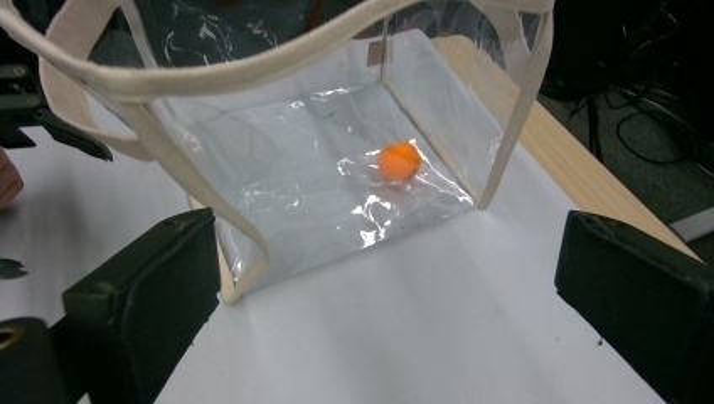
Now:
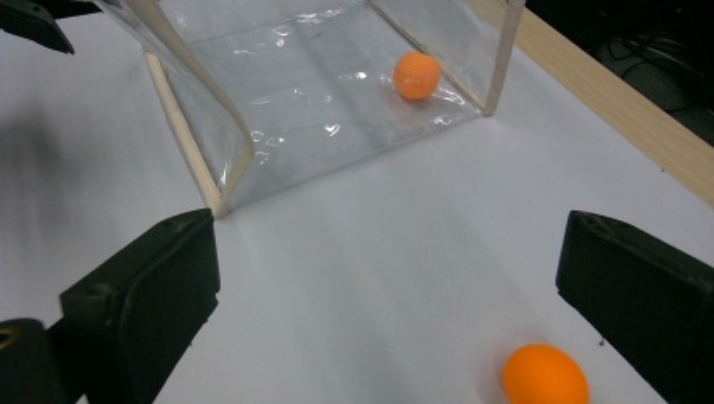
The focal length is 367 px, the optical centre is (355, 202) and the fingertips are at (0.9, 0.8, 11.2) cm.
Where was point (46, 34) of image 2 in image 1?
[90, 145]
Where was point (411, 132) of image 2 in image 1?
[411, 222]
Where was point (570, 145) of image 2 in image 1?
[556, 244]
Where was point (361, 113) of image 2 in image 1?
[365, 200]
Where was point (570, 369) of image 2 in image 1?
out of view
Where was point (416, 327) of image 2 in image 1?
out of view
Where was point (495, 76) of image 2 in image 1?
[494, 170]
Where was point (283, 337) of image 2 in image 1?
out of view
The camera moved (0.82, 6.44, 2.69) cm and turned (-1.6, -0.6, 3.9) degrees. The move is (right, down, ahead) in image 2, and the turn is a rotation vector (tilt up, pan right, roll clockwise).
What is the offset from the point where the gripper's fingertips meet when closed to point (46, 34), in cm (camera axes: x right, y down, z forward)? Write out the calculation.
Match in image 1: (90, 145)
Lens distortion: small
With the camera's turn undone = (90, 145) rotated by (1.6, 0.6, -3.9) degrees = (91, 153)
Disparity in y = 153 − 34 = 119 px
Pixels from centre = 153 − 202 = -49 px
Depth = (focal length × move down − pixels from centre × move ahead) ÷ disparity = (367 × 6.44 − (-49) × 2.69) ÷ 119 = (2363.48 − (-131.81)) ÷ 119 = 2495.29 ÷ 119 = 21.0 cm
Right of the camera ≈ -17.9 cm
Down from the camera ≈ -9.7 cm
From the fingertips = (right, down, depth) − fingertips = (-17.9, -9.7, 21.0) − (0.9, 0.8, 11.2) = (-18.8, -10.5, 9.8) cm
Between the fingers? no
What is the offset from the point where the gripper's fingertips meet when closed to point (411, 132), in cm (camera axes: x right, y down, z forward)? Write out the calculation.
Match in image 1: (411, 222)
Lens distortion: small
With the camera's turn undone = (411, 222) rotated by (1.6, 0.6, -3.9) degrees = (416, 208)
Disparity in y = 208 − 132 = 76 px
Pixels from centre = 208 − 202 = 6 px
Depth = (focal length × move down − pixels from centre × move ahead) ÷ disparity = (367 × 6.44 − 6 × 2.69) ÷ 76 = (2363.48 − 16.14) ÷ 76 = 2347.34 ÷ 76 = 30.9 cm
Right of the camera = (x − centre x) × depth ÷ focal length = (411 − 355) × 30.9 ÷ 367 = 4.7 cm
Down from the camera = (y − centre y) × depth ÷ focal length = (132 − 202) × 30.9 ÷ 367 = -5.9 cm
From the fingertips = (right, down, depth) − fingertips = (4.7, -5.9, 30.9) − (0.9, 0.8, 11.2) = (3.8, -6.7, 19.7) cm
Between the fingers? no
